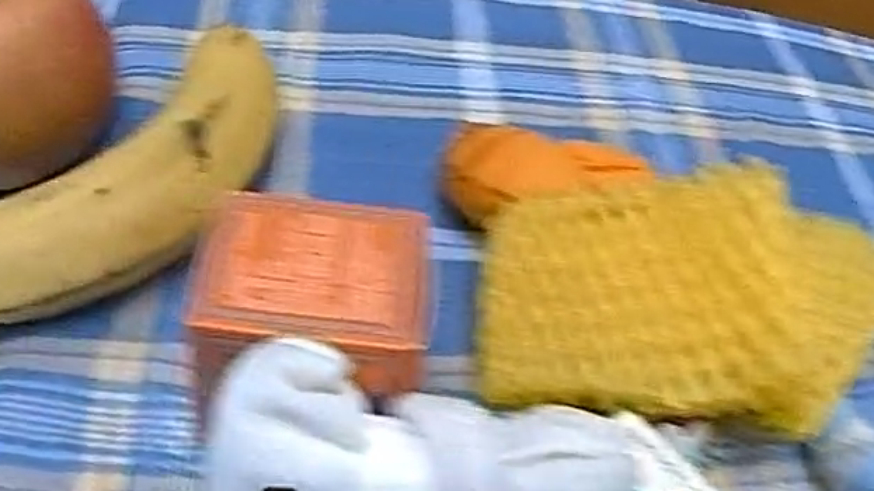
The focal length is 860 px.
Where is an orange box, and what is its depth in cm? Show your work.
Pixel: (317, 288)
Endpoints: (185, 305), (430, 299)
Size in the image = √((430 - 185)² + (305 - 299)²) = 245 px
True size ≈ 5.1 cm
Distance = focal length × true size / size in the image = 860 × 5.1 / 245 = 17.9 cm
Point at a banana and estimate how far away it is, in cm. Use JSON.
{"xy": [76, 218], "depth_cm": 19.3}
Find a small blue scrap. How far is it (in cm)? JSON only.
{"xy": [857, 463], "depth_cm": 20.5}
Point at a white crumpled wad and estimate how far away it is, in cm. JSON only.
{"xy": [422, 486], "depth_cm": 14.2}
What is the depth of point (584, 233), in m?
0.211
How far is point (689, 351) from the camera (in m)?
0.192
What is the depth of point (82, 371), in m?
0.198
